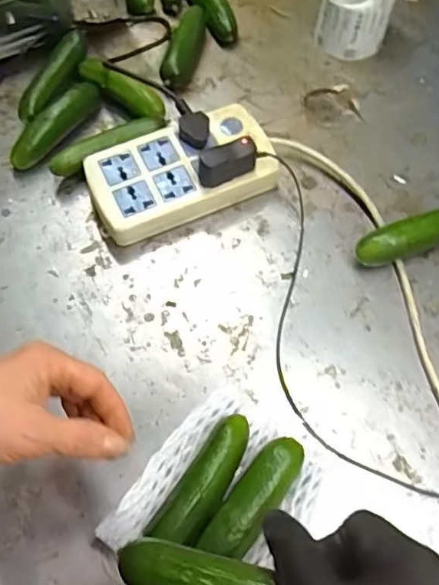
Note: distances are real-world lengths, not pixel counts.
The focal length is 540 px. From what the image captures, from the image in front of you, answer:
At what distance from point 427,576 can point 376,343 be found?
0.860 ft

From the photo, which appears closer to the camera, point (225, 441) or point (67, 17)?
point (225, 441)

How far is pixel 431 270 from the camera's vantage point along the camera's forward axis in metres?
0.527

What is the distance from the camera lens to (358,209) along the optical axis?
55.7 cm

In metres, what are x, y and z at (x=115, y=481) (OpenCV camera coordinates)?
(-0.087, 0.157, 0.439)

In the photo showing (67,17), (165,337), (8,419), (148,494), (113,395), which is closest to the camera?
(8,419)

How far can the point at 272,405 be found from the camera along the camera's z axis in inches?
18.31

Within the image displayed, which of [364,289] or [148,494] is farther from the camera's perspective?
[364,289]

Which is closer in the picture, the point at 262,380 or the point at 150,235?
the point at 262,380

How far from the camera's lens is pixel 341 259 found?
531mm

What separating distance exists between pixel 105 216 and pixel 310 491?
0.302 meters

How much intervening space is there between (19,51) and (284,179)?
33.9 centimetres

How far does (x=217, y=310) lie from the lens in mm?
503

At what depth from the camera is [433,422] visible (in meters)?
0.464

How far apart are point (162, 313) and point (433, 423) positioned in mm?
253

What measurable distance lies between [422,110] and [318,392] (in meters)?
0.343

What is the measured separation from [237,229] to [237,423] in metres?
0.205

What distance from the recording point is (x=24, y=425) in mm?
288

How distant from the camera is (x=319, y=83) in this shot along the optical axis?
62.0 centimetres

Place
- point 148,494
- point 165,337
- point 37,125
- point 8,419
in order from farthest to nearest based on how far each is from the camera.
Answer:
1. point 37,125
2. point 165,337
3. point 148,494
4. point 8,419

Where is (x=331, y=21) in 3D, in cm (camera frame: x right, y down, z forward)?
(12.0, -29.5, 60.8)

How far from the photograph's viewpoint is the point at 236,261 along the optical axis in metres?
0.529

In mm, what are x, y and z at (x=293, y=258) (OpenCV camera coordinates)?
(71, -32, 529)
